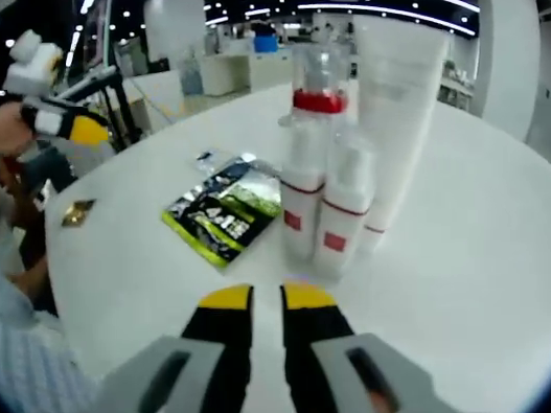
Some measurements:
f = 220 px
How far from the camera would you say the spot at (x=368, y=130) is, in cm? 13.0 cm
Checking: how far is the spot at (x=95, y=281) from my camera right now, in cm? 16.8 cm
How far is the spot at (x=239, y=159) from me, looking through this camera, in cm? 32.7 cm
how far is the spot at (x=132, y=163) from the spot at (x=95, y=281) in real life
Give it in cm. 25.4 cm
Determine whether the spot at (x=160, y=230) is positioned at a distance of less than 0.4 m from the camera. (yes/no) Yes
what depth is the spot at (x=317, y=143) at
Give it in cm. 12.2 cm
